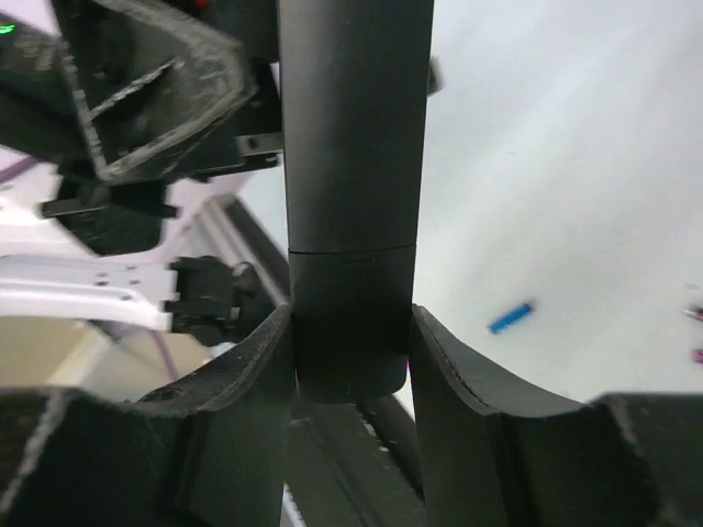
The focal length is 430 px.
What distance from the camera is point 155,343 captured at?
718 mm

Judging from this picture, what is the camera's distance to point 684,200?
36.4 cm

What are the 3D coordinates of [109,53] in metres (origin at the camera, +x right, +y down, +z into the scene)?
(-0.097, -0.084, 0.167)

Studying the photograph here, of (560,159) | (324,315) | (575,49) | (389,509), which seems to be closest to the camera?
(324,315)

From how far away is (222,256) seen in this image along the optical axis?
686 millimetres

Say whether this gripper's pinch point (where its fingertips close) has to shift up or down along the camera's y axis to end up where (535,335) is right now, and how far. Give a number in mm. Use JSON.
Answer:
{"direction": "down", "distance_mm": 46}

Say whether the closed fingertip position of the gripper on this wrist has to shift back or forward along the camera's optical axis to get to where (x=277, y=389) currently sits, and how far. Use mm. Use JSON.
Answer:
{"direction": "back", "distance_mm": 36}

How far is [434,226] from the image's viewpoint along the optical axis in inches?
19.39

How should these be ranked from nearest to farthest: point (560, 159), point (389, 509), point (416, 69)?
point (416, 69), point (389, 509), point (560, 159)

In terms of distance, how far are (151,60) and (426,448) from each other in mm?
160

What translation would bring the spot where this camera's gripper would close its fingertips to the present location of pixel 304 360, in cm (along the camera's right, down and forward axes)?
(-1.6, 1.4, -0.8)

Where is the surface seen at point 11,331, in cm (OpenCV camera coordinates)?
(-66.2, 12.4, 81.5)

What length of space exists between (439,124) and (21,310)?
50.4cm

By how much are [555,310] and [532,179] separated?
144 millimetres

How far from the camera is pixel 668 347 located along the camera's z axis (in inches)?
13.12

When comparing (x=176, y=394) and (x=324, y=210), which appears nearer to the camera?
(x=176, y=394)

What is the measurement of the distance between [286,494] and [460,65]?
566 mm

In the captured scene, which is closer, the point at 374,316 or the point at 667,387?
the point at 374,316

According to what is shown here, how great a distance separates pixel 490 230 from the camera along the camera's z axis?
1.486 feet

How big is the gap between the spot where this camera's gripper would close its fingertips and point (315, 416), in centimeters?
36.6

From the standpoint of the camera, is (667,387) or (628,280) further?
(628,280)

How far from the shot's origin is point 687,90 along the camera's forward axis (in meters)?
0.397

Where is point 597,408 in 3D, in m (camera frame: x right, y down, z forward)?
(0.022, 0.013, 0.040)

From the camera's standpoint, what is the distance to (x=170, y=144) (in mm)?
158

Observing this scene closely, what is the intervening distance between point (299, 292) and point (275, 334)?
2.1 centimetres

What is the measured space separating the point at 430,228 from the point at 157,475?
46.0 cm

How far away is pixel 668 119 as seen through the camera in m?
0.396
